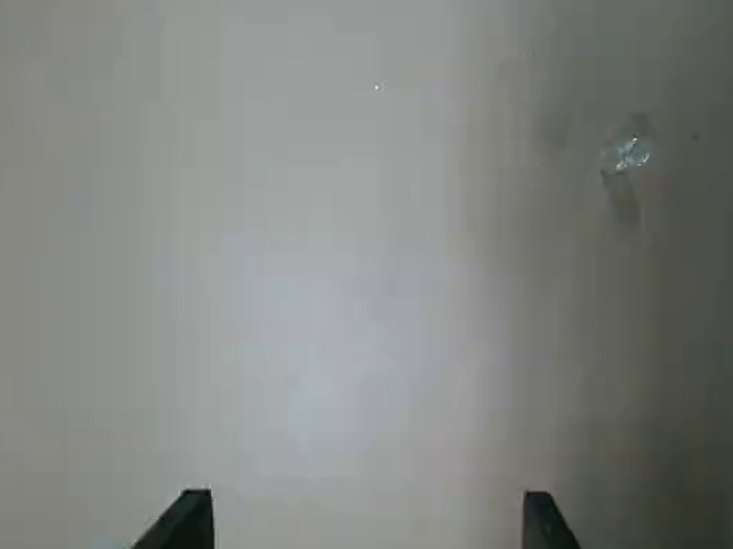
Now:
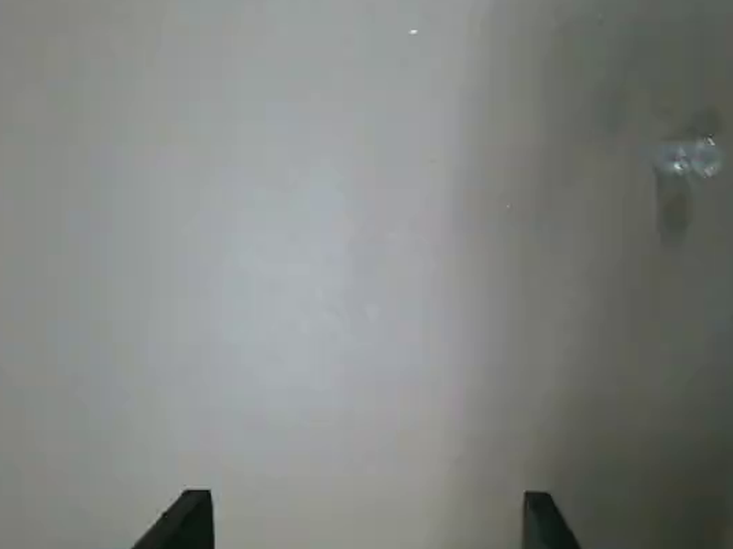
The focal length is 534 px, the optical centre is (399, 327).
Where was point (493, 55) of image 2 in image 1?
[451, 96]
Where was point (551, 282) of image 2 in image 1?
[529, 284]
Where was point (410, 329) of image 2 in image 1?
[408, 341]
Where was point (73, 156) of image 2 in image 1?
[101, 223]
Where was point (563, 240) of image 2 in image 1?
[535, 245]
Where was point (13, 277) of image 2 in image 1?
[54, 334]
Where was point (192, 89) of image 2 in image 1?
[199, 154]
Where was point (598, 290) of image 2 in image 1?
[572, 287]
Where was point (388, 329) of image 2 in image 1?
[389, 343]
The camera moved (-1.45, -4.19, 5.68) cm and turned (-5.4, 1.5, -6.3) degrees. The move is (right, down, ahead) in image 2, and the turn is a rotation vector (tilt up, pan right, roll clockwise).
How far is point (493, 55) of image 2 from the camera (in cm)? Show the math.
Same point in image 1: (451, 96)
Lens distortion: small
Corrected for the turn = (451, 96) rotated by (5.4, -1.5, 6.3) degrees = (468, 41)
Shift in x = 468 - 493 = -25 px
Pixels from centre = 468 - 399 = 69 px
Depth = (focal length * move right - pixels from centre * move ahead) / shift = (534 * (-1.45) - 69 * 5.68) / (-25) = (-774.3 - 391.92) / (-25) = -1166.22 / (-25) = 46.6 cm
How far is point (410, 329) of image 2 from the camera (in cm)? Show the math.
Same point in image 1: (408, 341)
Lens distortion: small
Corrected for the turn = (408, 341) rotated by (5.4, -1.5, 6.3) degrees = (395, 291)
Shift in y = 291 - 329 = -38 px
Pixels from centre = 291 - 327 = -36 px
Depth = (focal length * move down - pixels from centre * move ahead) / shift = (534 * (-4.19) - (-36) * 5.68) / (-38) = (-2237.46 - (-204.48)) / (-38) = -2032.98 / (-38) = 53.5 cm
